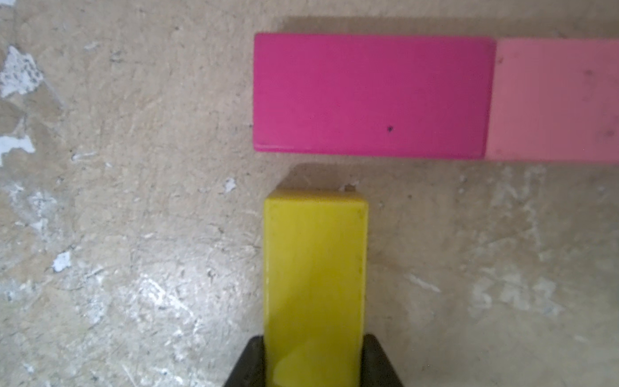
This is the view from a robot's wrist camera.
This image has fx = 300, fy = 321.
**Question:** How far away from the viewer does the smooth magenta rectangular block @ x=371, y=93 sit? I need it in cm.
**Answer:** 7.6 cm or so.

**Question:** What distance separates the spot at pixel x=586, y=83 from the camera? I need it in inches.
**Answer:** The spot at pixel x=586, y=83 sits about 2.9 in away.

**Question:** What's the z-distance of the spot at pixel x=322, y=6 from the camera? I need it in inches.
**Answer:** The depth is 3.4 in.

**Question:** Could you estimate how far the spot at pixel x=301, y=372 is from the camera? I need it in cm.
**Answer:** The depth is 8.9 cm.

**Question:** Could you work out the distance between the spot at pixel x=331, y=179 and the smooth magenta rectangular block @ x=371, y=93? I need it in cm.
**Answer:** Somewhere around 2.9 cm.

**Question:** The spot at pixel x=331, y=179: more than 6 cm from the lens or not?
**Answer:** Yes

